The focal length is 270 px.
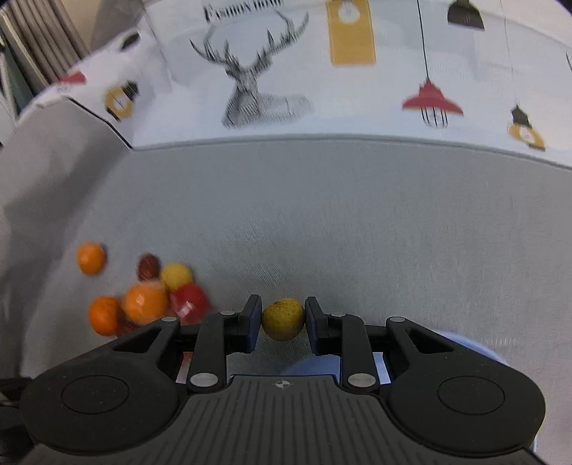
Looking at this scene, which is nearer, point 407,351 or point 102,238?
point 407,351

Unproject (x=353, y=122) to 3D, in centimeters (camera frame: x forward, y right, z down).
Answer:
(29.1, 8.3, -14.1)

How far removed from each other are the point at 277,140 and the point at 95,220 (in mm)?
276

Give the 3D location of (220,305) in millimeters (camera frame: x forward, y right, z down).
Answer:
(216, -54, 54)

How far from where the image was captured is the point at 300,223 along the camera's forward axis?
240 mm

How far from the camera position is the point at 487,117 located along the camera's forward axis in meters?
0.24

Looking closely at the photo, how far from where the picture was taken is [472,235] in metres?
0.19

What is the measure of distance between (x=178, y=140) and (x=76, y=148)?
157 mm

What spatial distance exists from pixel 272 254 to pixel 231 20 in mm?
362

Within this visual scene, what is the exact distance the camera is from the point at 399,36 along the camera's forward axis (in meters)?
0.25

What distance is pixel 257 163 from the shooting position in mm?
294

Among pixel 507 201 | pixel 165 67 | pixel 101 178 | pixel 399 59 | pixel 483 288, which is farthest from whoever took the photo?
pixel 165 67

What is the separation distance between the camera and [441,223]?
205 mm

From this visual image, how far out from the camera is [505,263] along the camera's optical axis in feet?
0.56

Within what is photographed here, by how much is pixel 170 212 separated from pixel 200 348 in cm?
24.7

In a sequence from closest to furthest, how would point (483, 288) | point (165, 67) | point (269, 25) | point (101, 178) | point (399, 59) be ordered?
point (483, 288), point (399, 59), point (269, 25), point (101, 178), point (165, 67)

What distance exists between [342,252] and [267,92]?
258mm

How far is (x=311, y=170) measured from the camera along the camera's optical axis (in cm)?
27.0

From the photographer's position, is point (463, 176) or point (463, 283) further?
point (463, 176)

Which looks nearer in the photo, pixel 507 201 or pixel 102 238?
pixel 507 201

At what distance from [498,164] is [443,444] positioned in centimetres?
30.2

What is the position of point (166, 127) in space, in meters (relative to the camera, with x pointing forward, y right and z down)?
(0.376, -0.191, -0.183)

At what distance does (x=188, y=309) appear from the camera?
7.81 inches
